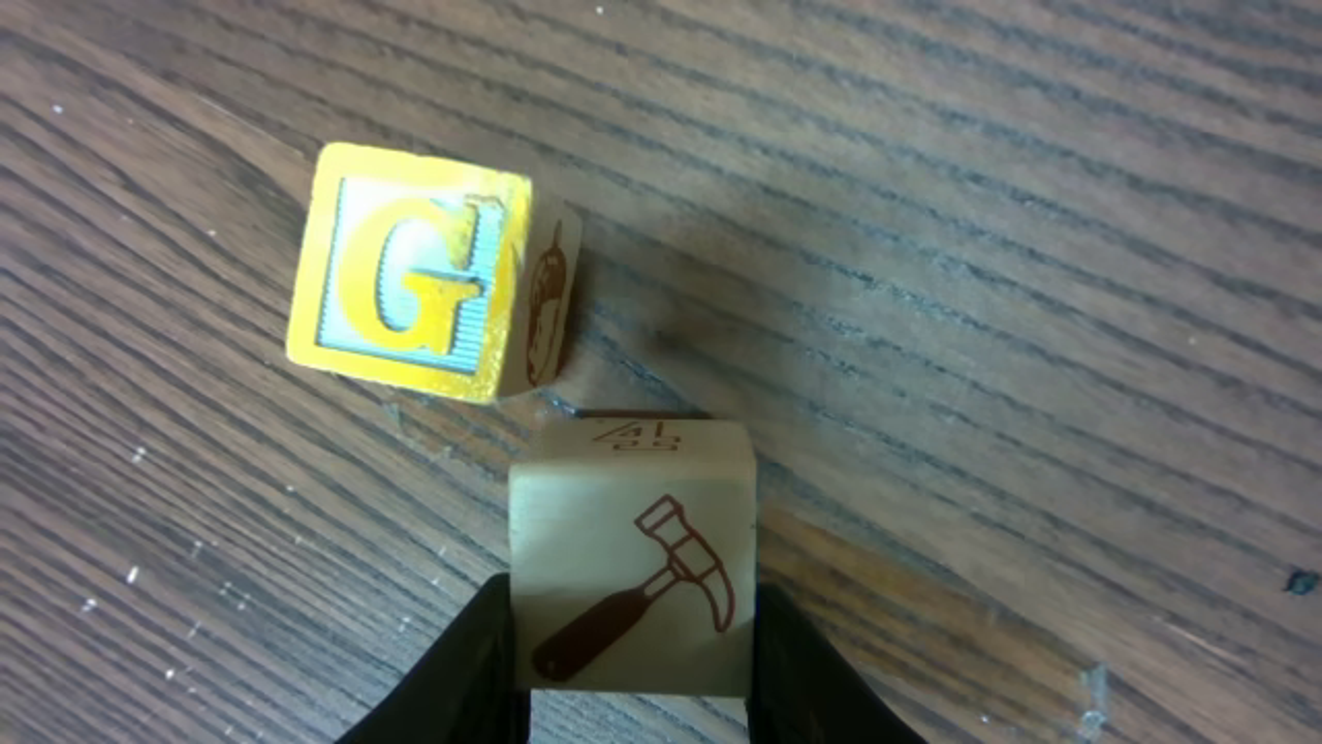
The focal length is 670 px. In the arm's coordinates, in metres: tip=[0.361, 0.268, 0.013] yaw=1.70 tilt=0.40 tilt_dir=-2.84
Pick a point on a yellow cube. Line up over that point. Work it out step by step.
Yellow cube: pixel (438, 259)
Spot straight below the gripper: (653, 615)
Error right in the picture ≈ -0.028 m
Error up in the picture ≈ 0.049 m
Picture right, in the arm's axes = (cos(yaw), sin(yaw)) = (cos(1.70), sin(1.70)) = (-0.129, 0.992)
Picture up, in the arm's axes = (-sin(yaw), cos(yaw)) = (-0.992, -0.129)
Move = error right · picture right + error up · picture up = -0.028 · (-0.129, 0.992) + 0.049 · (-0.992, -0.129) = (-0.045, -0.034) m
Goal = tip + move = (0.361, 0.268) + (-0.045, -0.034) = (0.316, 0.234) m
Length of the move = √((-0.045)² + (-0.034)²) = 0.056 m
Lined up before moving (within 0.02 m)? 0.056 ≥ 0.02, so no
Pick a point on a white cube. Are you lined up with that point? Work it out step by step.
White cube: pixel (631, 486)
Spot straight below the gripper: (653, 615)
Error right in the picture ≈ -0.002 m
Error up in the picture ≈ 0.021 m
Picture right, in the arm's axes = (cos(yaw), sin(yaw)) = (cos(1.70), sin(1.70)) = (-0.129, 0.992)
Picture up, in the arm's axes = (-sin(yaw), cos(yaw)) = (-0.992, -0.129)
Move = error right · picture right + error up · picture up = -0.002 · (-0.129, 0.992) + 0.021 · (-0.992, -0.129) = (-0.021, -0.005) m
Goal = tip + move = (0.361, 0.268) + (-0.021, -0.005) = (0.340, 0.263) m
Length of the move = √((-0.021)² + (-0.005)²) = 0.022 m
Lined up (within 0.02 m)? 0.022 ≥ 0.02, so no
